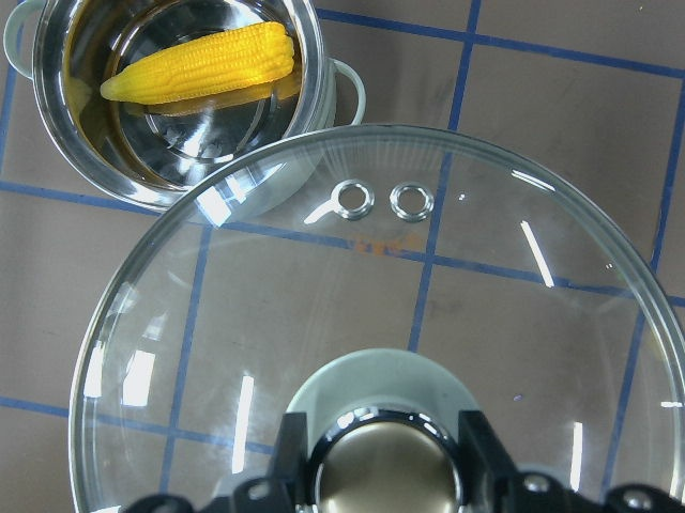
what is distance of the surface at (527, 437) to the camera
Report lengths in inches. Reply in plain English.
The depth is 19.2 in.
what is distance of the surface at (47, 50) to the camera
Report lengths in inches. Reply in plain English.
The depth is 15.7 in.
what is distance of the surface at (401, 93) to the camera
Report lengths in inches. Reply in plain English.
The depth is 20.5 in.
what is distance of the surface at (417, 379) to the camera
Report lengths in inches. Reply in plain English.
The depth is 6.3 in.
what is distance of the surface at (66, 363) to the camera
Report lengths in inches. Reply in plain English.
The depth is 21.4 in.
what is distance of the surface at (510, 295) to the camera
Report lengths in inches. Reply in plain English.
The depth is 19.7 in.
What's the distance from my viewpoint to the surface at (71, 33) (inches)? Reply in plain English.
The surface at (71, 33) sits about 16.1 in away.
